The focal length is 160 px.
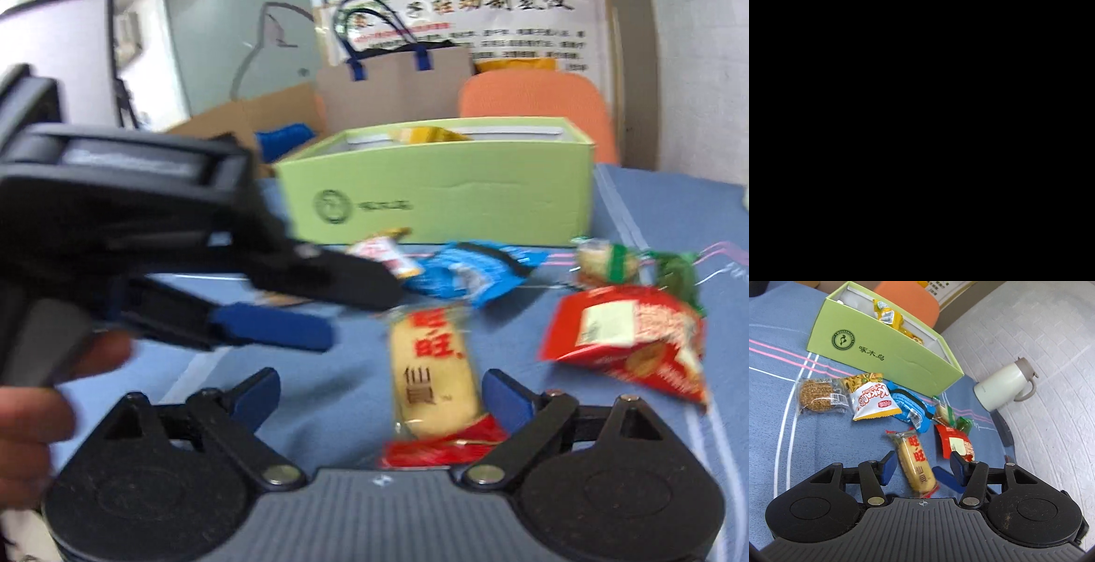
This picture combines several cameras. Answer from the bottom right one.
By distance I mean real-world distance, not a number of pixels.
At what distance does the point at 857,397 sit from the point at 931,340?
0.964 feet

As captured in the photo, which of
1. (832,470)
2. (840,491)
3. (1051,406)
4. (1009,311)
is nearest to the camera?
(840,491)

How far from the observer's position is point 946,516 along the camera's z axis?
0.052 m

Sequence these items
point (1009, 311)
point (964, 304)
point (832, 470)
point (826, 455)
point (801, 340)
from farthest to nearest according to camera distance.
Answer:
point (964, 304)
point (1009, 311)
point (801, 340)
point (826, 455)
point (832, 470)

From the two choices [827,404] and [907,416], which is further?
[907,416]

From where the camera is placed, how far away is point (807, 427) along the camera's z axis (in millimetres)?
140

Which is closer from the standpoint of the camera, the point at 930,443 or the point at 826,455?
the point at 826,455

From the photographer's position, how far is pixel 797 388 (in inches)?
5.78

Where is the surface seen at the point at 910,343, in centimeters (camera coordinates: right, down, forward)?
(-2.3, -11.1, 22.8)

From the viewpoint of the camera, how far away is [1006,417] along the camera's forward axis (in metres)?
0.645

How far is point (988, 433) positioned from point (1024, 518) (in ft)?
1.603

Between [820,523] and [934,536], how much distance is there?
0.139 feet

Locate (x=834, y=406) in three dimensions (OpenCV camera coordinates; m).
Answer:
(-0.100, -0.012, 0.158)

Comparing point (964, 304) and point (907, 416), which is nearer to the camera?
point (907, 416)

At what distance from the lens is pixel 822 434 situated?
0.151 metres

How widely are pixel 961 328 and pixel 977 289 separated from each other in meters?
0.341

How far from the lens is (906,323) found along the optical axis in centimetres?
33.7

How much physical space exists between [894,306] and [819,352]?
20.3cm

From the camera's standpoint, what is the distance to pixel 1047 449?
0.481 metres

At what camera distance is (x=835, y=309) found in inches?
5.78

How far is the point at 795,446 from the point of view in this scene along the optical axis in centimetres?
12.0

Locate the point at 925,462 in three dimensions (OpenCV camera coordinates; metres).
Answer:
(0.001, 0.060, 0.206)

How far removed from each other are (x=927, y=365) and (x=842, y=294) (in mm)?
239
